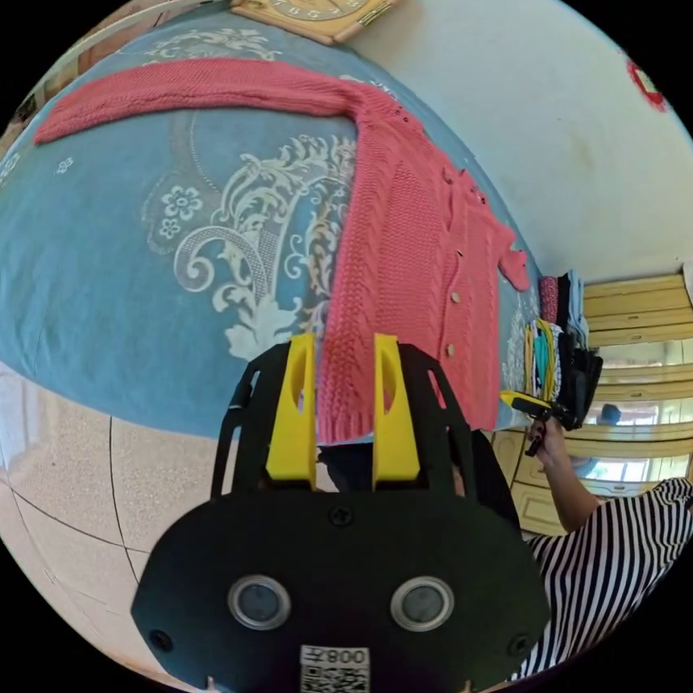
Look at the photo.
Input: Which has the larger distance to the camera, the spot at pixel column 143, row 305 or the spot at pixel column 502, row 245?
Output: the spot at pixel column 502, row 245
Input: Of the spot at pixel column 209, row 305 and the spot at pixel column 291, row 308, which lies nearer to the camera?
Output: the spot at pixel column 209, row 305
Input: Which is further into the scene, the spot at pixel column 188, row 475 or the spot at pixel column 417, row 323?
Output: the spot at pixel column 188, row 475
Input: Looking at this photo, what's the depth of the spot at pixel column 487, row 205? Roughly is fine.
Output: 50 cm
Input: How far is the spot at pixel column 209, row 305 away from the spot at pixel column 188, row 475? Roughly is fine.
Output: 66 cm
